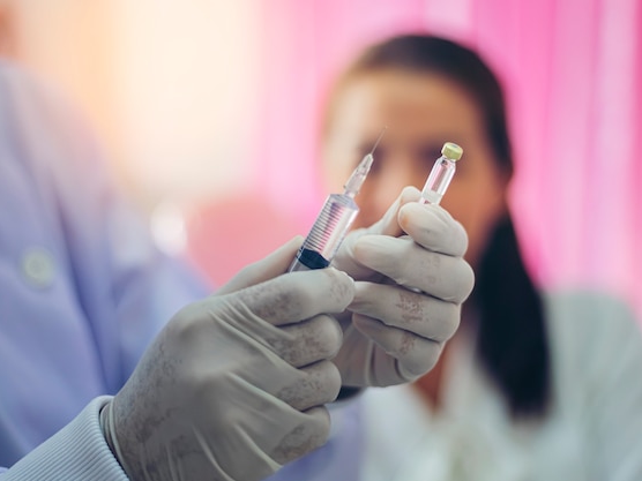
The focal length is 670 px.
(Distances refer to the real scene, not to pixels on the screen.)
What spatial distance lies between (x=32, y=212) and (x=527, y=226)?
0.62 m

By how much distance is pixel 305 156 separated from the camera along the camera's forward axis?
3.21 feet

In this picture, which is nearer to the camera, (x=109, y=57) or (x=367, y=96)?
(x=367, y=96)

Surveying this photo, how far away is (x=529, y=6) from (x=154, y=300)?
0.61 meters

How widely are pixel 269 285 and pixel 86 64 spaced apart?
2.46ft

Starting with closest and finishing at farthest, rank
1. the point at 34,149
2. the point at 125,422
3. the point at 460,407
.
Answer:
the point at 125,422
the point at 34,149
the point at 460,407

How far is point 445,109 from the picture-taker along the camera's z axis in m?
0.63

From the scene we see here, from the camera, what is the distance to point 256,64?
40.8 inches

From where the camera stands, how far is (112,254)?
0.60 meters

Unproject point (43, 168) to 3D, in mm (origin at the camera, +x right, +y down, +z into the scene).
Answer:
(-246, -63, 593)

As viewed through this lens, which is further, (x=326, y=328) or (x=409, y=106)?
(x=409, y=106)

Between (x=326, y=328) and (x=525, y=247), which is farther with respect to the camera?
(x=525, y=247)

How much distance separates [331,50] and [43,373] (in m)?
0.64

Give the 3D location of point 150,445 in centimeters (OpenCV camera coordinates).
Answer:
(-10, 12, 39)

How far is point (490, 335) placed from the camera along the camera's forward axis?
791 millimetres

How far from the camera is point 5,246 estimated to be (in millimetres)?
536

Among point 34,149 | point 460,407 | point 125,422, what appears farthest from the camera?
point 460,407

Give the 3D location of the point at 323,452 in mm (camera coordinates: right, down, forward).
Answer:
(2, 164, 519)

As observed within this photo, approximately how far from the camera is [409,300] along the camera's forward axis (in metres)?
0.43

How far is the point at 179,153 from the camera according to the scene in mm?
1076

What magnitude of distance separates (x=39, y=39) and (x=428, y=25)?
1.87ft

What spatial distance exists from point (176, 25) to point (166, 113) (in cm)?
14

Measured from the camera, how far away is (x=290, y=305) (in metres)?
0.38
